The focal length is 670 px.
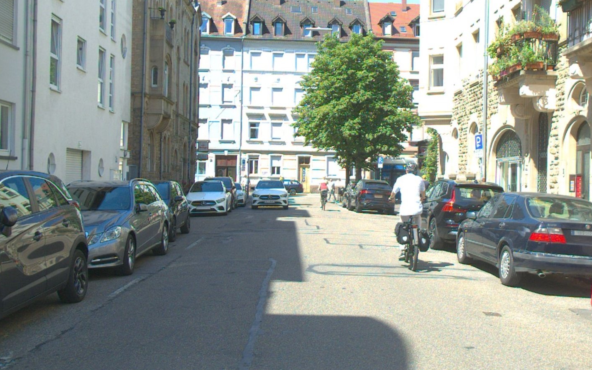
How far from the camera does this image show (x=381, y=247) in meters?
15.5

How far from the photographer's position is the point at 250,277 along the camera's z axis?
1038 cm

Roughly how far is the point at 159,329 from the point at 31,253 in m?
1.44

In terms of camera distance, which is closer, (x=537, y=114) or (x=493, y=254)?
(x=493, y=254)

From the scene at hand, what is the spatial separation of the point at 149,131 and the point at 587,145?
2347 centimetres

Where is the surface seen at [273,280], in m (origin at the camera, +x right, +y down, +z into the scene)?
(-0.33, 1.36, 10.07)

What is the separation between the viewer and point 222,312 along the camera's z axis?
7.64 metres

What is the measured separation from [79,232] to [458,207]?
9.17m

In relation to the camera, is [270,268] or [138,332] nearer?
[138,332]

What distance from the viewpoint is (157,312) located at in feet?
25.4

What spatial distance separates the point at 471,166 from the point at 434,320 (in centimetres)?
2203

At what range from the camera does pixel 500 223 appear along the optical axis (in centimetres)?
1097

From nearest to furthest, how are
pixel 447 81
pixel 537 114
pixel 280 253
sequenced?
pixel 280 253 → pixel 537 114 → pixel 447 81

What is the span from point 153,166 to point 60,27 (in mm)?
15696

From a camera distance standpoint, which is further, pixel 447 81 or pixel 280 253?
pixel 447 81

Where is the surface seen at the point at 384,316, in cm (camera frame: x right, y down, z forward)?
(99, 141, 752)

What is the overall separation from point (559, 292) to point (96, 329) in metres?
6.50

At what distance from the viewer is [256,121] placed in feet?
235

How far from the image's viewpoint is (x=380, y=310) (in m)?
7.77

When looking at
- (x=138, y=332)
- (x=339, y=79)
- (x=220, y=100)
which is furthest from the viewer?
(x=220, y=100)

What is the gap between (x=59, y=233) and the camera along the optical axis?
7810 millimetres

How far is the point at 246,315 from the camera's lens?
24.5 feet

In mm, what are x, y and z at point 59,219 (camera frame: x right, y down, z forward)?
(-2675, 374, 7747)
